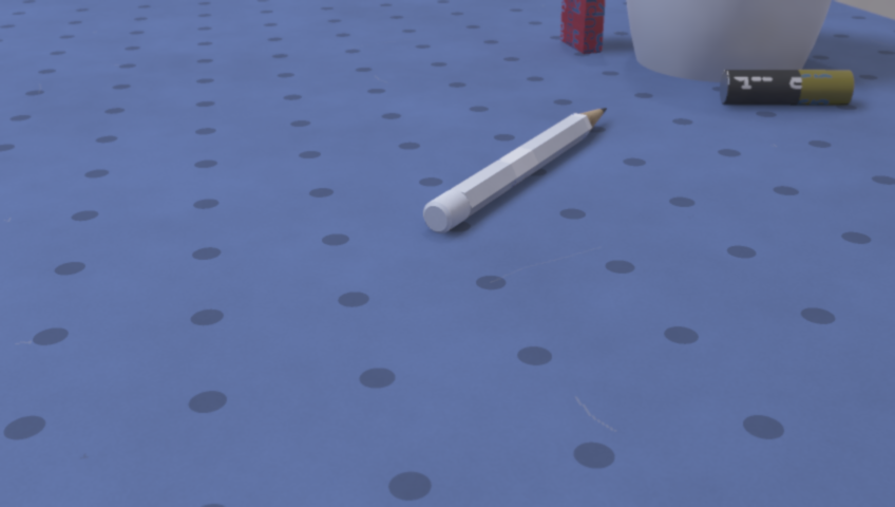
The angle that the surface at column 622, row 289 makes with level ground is 0 deg.
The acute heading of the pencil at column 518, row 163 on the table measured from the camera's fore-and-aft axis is 33 deg.
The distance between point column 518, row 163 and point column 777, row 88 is 13.5 centimetres.
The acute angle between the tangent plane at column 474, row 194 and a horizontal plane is 59 deg.
